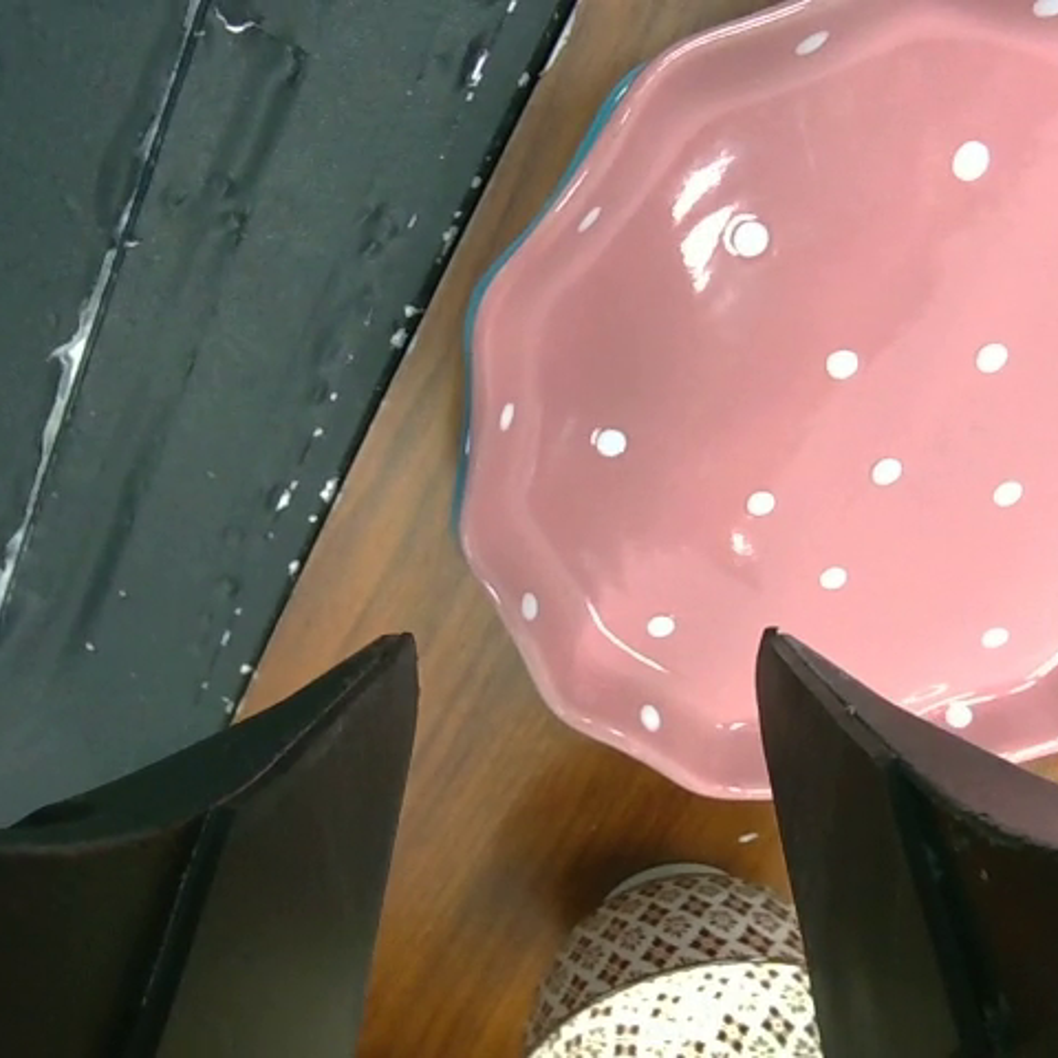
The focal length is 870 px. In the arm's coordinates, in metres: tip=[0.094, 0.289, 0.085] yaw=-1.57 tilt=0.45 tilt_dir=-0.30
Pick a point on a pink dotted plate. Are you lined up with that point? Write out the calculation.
Pink dotted plate: pixel (876, 351)
Spot straight below the gripper: (554, 526)
Error right in the picture: about 0.068 m
Error up in the picture: about 0.039 m
Picture right, in the arm's axes = (cos(yaw), sin(yaw)) = (cos(-1.57), sin(-1.57)) = (0.001, -1.000)
Picture up, in the arm's axes = (-sin(yaw), cos(yaw)) = (1.000, 0.001)
Move = error right * picture right + error up * picture up = 0.068 * (0.001, -1.000) + 0.039 * (1.000, 0.001) = (0.039, -0.068) m
Goal = tip + move = (0.094, 0.289) + (0.039, -0.068) = (0.133, 0.221) m
Distance to move = sqrt(0.039^2 + (-0.068)^2) = 0.078 m
Lined up (within 0.02 m)? 0.078 >= 0.02, so no
